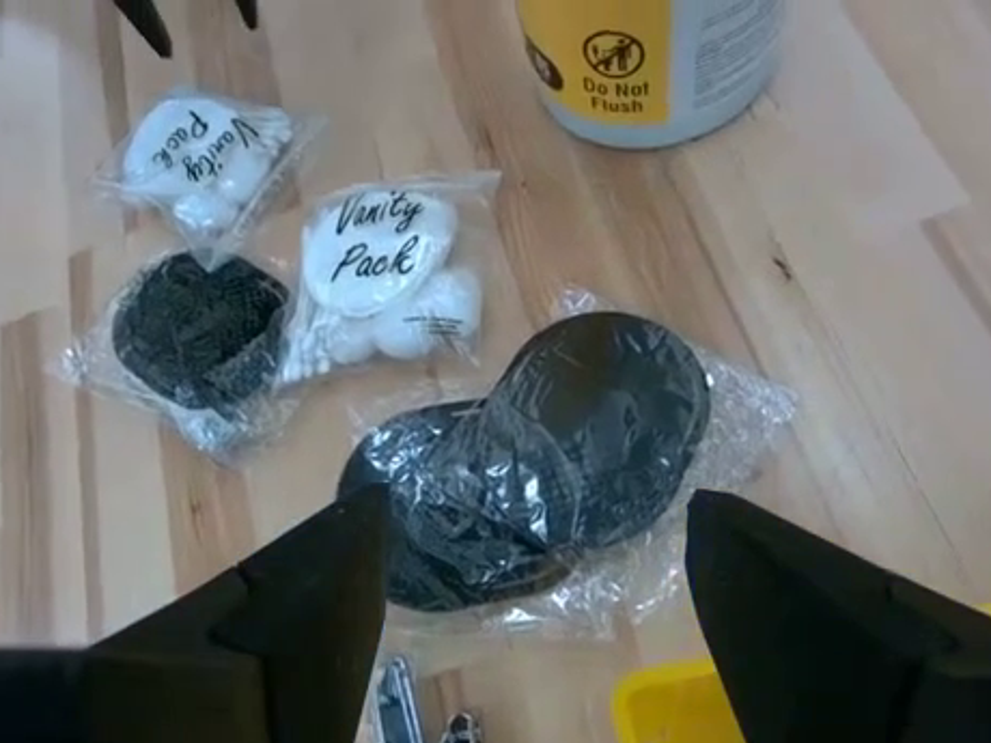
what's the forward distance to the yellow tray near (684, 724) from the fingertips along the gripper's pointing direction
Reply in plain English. In the pointing direction, the distance still to close between the jaws and the yellow tray near (684, 724) is 0.079 m.
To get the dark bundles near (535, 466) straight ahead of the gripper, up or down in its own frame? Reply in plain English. To aim directly at the dark bundles near (535, 466), the end effector must shift, in its own frame, down.
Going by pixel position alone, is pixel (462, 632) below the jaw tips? Yes.
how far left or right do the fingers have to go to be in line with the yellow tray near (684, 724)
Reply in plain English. Relative to the jaws, the side-to-side position of the yellow tray near (684, 724) is 0.059 m right.
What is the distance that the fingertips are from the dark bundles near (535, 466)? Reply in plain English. Straight-line range from the fingertips to the dark bundles near (535, 466): 0.140 m.
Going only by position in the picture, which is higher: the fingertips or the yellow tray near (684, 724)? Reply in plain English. The fingertips are higher in the picture.
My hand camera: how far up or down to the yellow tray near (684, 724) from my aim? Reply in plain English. Seen from the wrist camera, the yellow tray near (684, 724) sits off the gripper axis vertically, at 0.127 m down.
